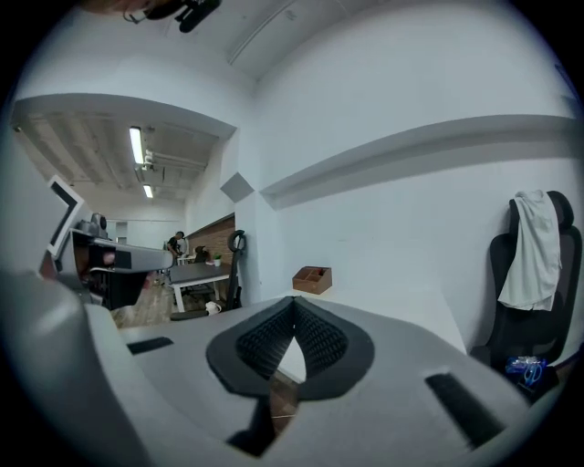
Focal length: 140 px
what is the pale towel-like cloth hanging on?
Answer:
it's draped over the back of the black office chair.
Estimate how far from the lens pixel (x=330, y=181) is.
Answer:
0.827 m
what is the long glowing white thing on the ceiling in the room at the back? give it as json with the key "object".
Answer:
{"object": "ceiling light"}
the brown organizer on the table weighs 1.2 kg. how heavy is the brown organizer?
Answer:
1.2 kg
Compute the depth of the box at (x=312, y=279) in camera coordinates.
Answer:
0.796 m
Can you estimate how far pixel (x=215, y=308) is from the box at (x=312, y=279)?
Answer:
0.808 m
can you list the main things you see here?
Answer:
there's a black gripper, a white table, a brown organizer box, a black chair with a pale cloth on it, and a grey desk further back.
